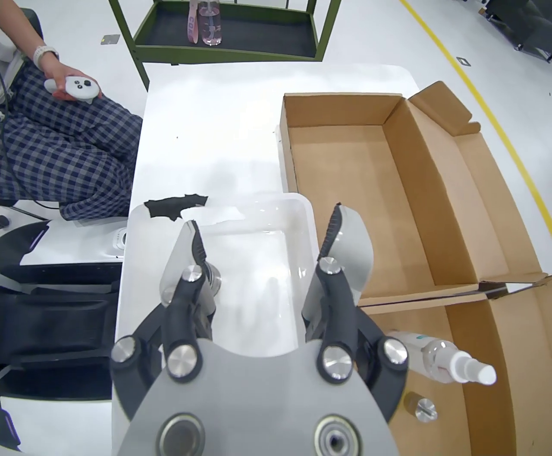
Ranking the spot at (293, 314) and the black scrap at (172, 206) by distance from the camera, which comes out farther?
The spot at (293, 314) sits farther back.

Ranking the spot at (222, 21) and the spot at (164, 221) by distance from the camera, which comes out farther?
The spot at (222, 21) sits farther back.

Ranking the spot at (475, 70) and the spot at (58, 421) by distance from the camera, which comes out farther?
The spot at (475, 70) sits farther back.

camera to the spot at (90, 413) distance pls
Around 0.403 m.

Kindly provide the distance between the black scrap at (172, 206) and the spot at (164, 221).
Best guess: 0.038 m.

